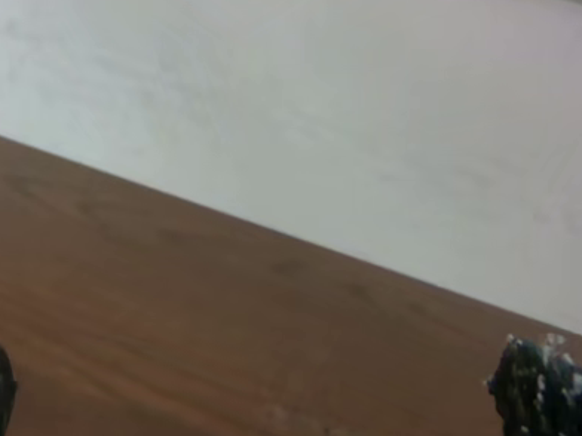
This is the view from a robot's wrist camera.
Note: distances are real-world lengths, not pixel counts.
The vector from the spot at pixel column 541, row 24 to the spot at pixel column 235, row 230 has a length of 0.41 m.
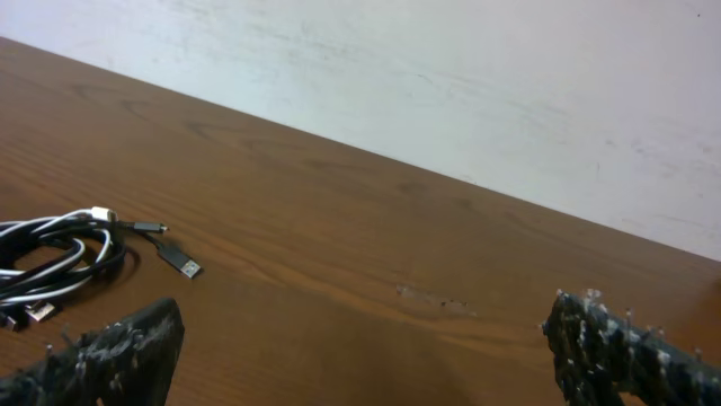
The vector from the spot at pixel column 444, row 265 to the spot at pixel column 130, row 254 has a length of 0.31 m.
